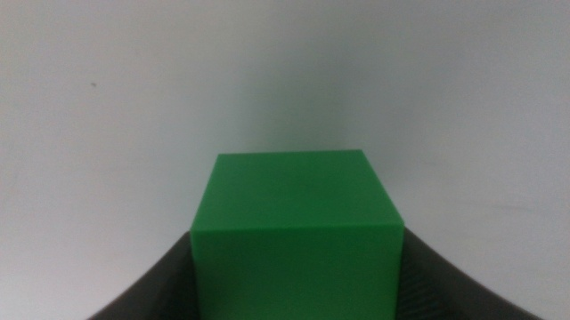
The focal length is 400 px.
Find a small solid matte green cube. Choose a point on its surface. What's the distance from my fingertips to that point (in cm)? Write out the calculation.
Where the fingertips would meet: pixel (302, 258), depth: about 11.9 cm
Small solid matte green cube: pixel (297, 228), depth: about 9.3 cm
Ahead = object depth - fingertip depth = 9.3 - 11.9 = -2.6 cm
Right of the fingertips: about -0.2 cm
Down from the fingertips: about -1.3 cm
Total distance = sqrt(ahead^2 + right^2 + down^2) = sqrt((-2.6)^2 + (-0.2)^2 + (-1.3)^2) = 2.9 cm
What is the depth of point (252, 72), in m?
0.148
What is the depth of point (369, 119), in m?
0.157
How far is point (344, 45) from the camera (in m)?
0.146
